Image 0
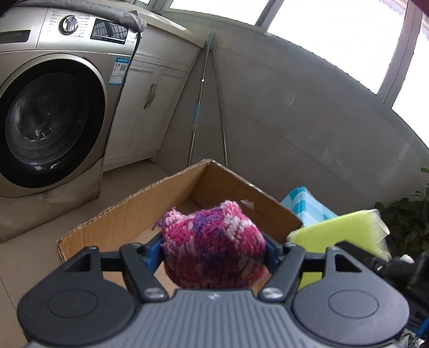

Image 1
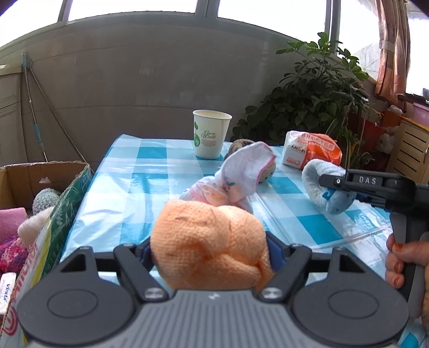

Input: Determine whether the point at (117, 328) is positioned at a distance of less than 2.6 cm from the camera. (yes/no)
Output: No.
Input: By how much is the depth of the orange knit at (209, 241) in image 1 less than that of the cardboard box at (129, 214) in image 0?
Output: 12.5 cm.
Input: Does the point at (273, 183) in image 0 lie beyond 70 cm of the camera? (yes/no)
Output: Yes.
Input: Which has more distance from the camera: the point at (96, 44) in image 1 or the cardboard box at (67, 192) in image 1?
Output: The point at (96, 44) in image 1.
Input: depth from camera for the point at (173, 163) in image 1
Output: About 33.1 cm.
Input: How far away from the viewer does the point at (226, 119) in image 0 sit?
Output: About 105.4 cm.
